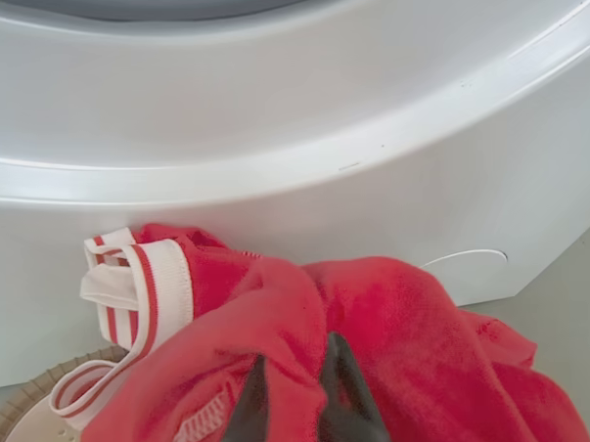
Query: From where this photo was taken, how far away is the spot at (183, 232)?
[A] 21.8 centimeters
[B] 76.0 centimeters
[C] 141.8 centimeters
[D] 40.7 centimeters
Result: [A] 21.8 centimeters
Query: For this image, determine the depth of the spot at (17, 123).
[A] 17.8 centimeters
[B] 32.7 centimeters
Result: [A] 17.8 centimeters
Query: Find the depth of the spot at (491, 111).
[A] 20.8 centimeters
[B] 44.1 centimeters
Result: [A] 20.8 centimeters
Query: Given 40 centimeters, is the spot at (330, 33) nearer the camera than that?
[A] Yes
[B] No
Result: [A] Yes
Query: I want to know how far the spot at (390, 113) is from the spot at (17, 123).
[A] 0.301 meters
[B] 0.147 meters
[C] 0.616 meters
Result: [B] 0.147 meters
